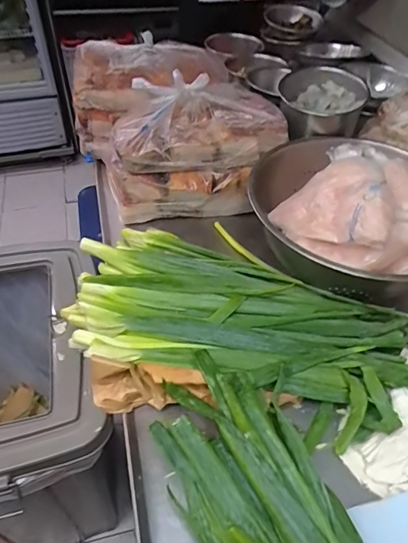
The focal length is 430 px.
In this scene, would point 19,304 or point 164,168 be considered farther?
point 19,304

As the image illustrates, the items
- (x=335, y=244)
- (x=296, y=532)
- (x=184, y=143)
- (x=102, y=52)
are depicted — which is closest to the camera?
(x=296, y=532)

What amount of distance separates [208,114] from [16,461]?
621 millimetres

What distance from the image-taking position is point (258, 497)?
395 millimetres

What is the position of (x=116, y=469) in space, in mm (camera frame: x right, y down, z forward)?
(-245, 556, 1207)

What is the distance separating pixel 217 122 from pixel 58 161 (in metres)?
1.858

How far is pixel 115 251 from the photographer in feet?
1.931

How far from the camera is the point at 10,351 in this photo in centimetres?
112.7

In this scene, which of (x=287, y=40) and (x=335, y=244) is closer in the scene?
(x=335, y=244)

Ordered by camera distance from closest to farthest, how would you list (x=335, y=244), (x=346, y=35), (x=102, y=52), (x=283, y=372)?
1. (x=283, y=372)
2. (x=335, y=244)
3. (x=102, y=52)
4. (x=346, y=35)

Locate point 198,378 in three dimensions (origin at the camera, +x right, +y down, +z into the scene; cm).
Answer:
(-0.6, 11.9, 47.5)

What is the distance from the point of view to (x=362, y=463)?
0.484m

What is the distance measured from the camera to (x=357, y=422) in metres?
0.486

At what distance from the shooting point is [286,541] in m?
0.379

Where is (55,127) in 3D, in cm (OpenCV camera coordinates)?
(-82.9, -80.4, 238.9)

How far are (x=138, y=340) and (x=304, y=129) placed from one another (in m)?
0.472

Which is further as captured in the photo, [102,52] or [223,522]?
[102,52]

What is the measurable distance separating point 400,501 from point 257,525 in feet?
0.526

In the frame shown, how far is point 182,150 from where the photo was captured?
675 millimetres

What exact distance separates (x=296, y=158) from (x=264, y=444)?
0.459 metres

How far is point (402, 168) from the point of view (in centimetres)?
65.9

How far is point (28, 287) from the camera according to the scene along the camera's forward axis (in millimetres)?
952

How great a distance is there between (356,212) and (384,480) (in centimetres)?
31.8
